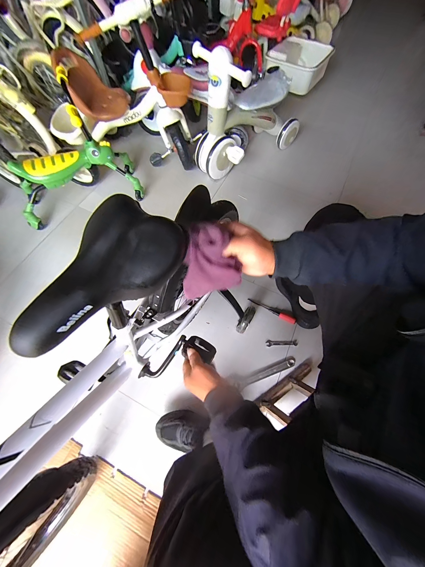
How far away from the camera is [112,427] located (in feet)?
2.34

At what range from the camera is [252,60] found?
1286 millimetres

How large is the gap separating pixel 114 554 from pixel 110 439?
26.8 cm

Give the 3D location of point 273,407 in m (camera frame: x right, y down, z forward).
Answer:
(0.199, 0.402, 0.694)

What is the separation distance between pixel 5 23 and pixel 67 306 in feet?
6.49

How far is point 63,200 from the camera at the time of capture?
1102 millimetres

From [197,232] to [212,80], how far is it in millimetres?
839

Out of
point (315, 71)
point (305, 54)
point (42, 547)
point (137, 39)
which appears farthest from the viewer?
point (305, 54)

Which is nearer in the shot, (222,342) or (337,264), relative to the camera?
(337,264)

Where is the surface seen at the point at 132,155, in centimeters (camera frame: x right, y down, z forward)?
(-48.2, -77.5, 129.0)

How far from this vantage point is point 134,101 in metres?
1.18

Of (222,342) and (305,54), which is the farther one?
(305,54)

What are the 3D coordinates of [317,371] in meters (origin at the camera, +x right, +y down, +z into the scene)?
(0.370, 0.309, 0.752)

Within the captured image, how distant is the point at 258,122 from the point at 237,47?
0.73 meters

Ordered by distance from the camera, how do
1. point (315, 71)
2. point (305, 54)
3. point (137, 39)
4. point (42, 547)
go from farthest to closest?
point (305, 54)
point (315, 71)
point (137, 39)
point (42, 547)

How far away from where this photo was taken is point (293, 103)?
1.35 m

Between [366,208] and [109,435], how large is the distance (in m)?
2.06

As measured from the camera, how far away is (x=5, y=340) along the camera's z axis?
82.3cm

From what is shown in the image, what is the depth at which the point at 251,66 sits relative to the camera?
131.7cm

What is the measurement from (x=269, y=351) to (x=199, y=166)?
3.155ft

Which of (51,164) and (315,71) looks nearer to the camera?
(51,164)

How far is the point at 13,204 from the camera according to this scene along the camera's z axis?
3.587 feet

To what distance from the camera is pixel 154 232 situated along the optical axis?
0.26 metres
